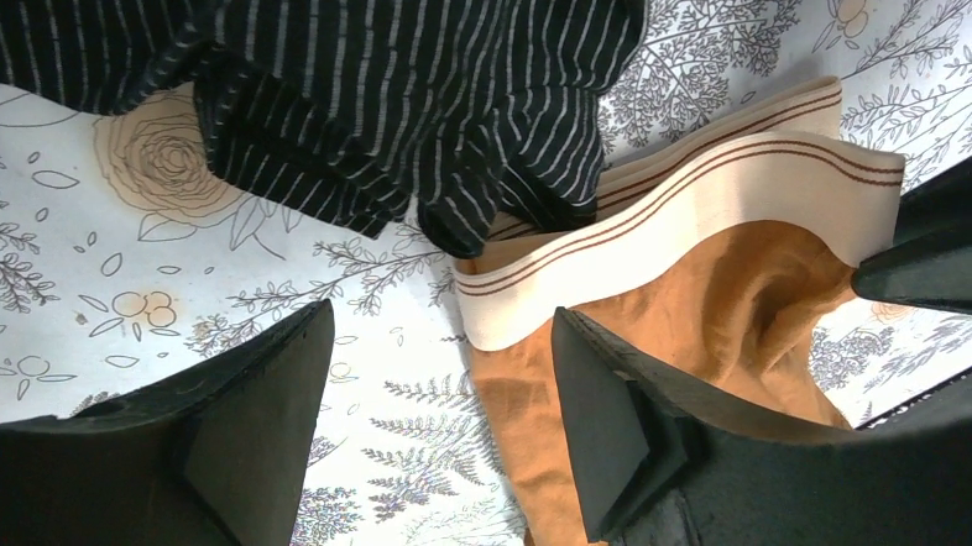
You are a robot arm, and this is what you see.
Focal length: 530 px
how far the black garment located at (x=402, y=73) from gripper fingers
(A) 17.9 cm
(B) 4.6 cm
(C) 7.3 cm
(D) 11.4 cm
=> (C) 7.3 cm
